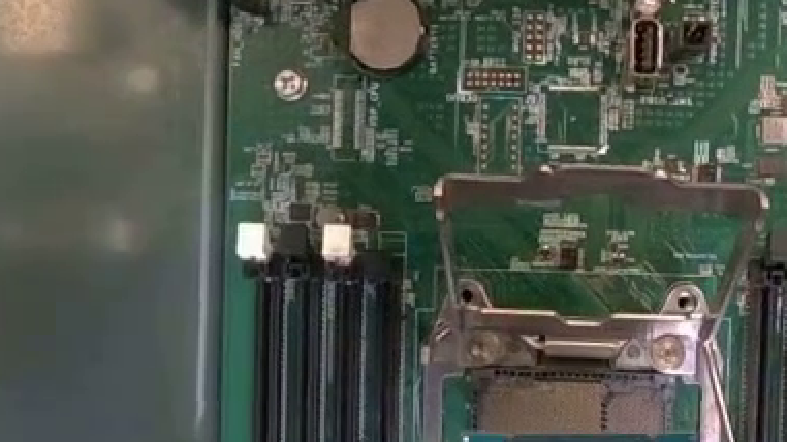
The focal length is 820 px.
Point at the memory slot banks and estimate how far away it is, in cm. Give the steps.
Pixel: (325, 393)
Endpoints: (257, 431), (399, 433)
Size in pixels = sqrt((399 - 257)^2 + (433 - 431)^2) = 142 px
Real size ≈ 3.6 cm
Distance = focal length * real size / size in pixels = 820 * 3.6 / 142 = 20.8 cm
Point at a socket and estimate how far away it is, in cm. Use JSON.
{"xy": [558, 397], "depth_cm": 20.3}
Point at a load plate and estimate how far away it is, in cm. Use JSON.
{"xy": [600, 211], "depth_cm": 20.8}
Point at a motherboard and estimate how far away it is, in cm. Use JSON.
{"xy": [538, 42], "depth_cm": 20.8}
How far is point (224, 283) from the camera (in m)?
0.209
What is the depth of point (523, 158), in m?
0.208
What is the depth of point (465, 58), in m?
0.208
